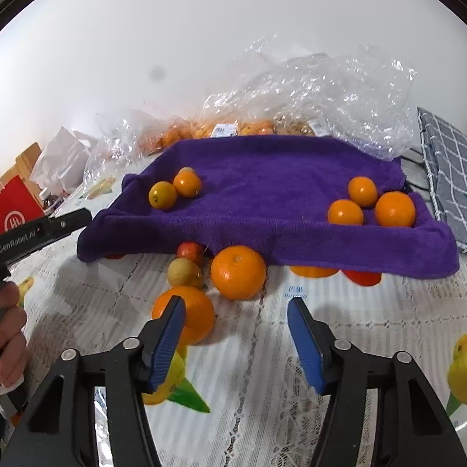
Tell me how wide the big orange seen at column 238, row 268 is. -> About 1.5 inches
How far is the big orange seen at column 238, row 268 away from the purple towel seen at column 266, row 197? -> About 4.7 inches
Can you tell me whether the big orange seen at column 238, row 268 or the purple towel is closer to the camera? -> The big orange
